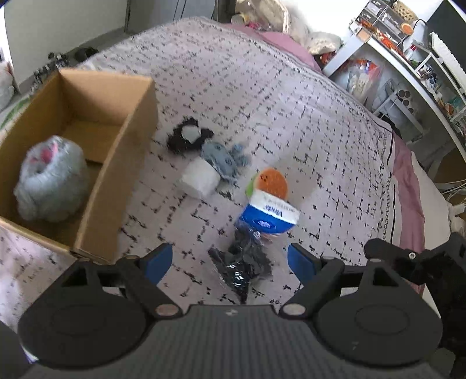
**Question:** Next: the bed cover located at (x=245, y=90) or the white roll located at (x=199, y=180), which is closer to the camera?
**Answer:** white roll

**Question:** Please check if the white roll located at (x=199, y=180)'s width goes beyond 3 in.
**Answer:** No.

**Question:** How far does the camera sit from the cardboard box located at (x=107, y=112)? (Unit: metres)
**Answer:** 0.247

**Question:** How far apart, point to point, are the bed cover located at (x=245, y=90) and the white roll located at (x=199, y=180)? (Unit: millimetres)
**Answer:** 253

